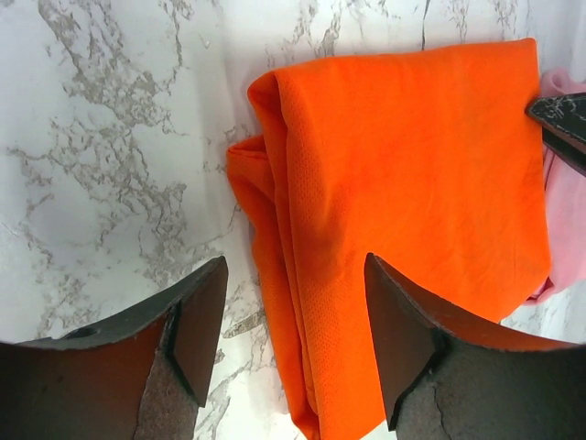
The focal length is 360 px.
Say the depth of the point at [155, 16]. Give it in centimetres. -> 12.9 cm
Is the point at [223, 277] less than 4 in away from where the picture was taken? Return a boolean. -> False
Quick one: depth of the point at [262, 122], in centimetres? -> 14.3 cm
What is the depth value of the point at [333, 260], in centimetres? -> 15.5 cm
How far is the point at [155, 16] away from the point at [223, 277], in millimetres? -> 100 mm
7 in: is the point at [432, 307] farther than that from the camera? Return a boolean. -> False
